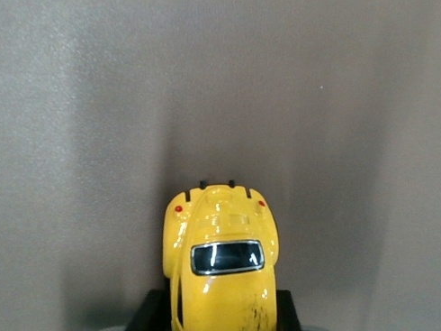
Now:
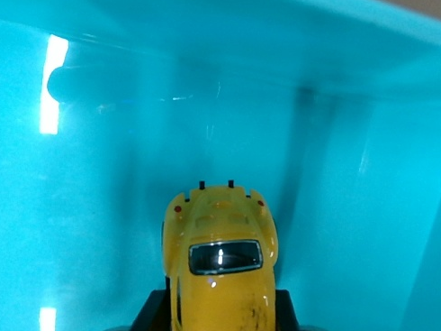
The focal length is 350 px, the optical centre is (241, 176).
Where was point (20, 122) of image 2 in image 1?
out of view
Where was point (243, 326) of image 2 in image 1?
moved
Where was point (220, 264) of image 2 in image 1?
moved
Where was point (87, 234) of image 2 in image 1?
out of view
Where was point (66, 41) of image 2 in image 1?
out of view
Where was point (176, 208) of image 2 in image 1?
moved
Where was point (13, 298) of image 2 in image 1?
out of view
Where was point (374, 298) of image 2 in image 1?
out of view
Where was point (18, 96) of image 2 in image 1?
out of view
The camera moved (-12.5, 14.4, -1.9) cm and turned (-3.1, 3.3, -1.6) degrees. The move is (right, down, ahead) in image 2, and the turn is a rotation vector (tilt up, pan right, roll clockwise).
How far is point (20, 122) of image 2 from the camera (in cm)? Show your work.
Match in image 1: out of view, so can't triangulate
Depth by eye ≈ 14.1 cm
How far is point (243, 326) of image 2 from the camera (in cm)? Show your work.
Match in image 1: it moved, so can't triangulate
Depth by eye ≈ 12.0 cm
